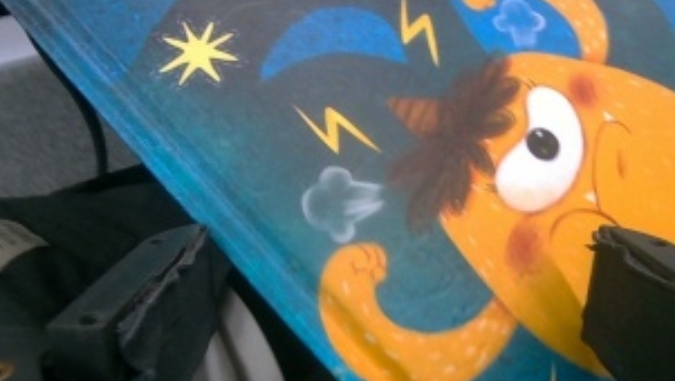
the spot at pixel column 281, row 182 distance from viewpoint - 10.5 cm.
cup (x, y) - No cup visible.
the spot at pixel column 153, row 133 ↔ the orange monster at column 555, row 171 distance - 9.4 cm.
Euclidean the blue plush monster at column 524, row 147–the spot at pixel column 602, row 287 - Blue plush monster not visible.
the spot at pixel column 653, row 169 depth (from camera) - 12.7 cm.
